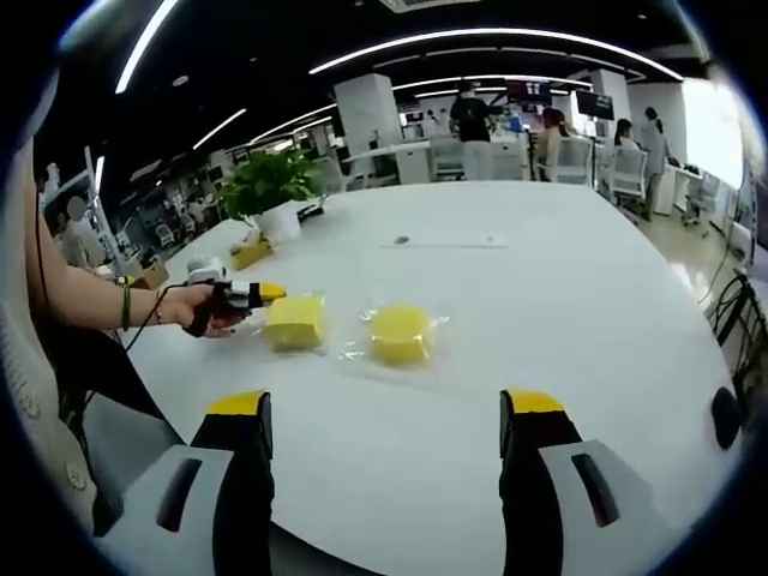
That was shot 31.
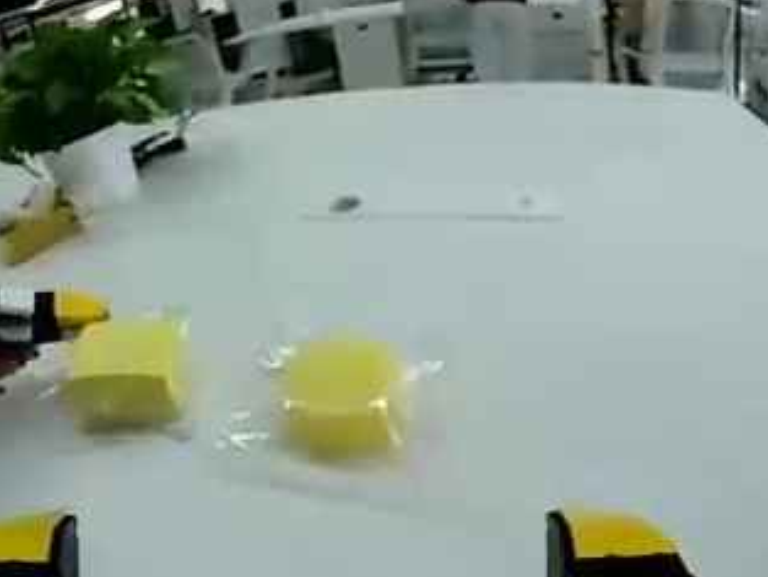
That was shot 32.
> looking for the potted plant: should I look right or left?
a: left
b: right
a
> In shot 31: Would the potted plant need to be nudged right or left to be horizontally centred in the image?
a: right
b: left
a
